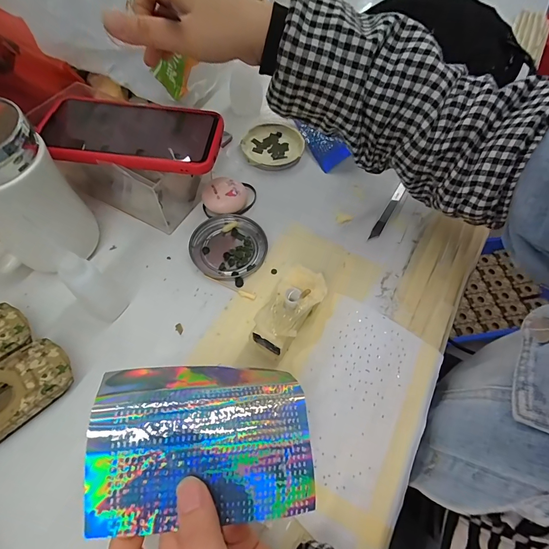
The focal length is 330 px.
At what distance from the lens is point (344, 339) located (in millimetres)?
309

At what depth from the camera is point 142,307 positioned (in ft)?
1.034

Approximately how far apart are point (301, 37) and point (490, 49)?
39.5cm

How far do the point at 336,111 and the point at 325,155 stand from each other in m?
0.145

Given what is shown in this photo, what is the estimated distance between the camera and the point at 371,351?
30.5cm

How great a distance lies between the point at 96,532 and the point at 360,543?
0.578 ft

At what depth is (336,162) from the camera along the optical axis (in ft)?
1.379

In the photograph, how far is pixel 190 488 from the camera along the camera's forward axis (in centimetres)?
17.5

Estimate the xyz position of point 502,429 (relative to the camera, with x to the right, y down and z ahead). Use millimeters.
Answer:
(148, 100, 214)

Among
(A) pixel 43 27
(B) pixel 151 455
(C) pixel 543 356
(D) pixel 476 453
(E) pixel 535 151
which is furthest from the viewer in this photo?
(A) pixel 43 27

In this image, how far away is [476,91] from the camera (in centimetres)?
26.9

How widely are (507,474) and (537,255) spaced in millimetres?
165

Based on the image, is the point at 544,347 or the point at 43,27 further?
the point at 43,27

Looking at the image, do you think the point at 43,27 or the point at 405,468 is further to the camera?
the point at 43,27

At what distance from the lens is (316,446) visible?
263mm

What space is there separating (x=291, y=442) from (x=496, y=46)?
0.599 metres

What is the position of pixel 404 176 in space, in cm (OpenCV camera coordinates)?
(12.1, -9.1, 30.8)

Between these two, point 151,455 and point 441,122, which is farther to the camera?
point 441,122

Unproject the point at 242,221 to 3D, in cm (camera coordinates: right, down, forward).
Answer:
(-3.6, -5.9, 37.0)

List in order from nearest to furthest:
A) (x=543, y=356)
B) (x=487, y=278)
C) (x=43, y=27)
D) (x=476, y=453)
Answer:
(x=543, y=356) → (x=476, y=453) → (x=43, y=27) → (x=487, y=278)

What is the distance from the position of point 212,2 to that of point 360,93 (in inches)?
5.29

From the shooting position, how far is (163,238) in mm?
358

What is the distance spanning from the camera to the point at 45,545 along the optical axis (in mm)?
223
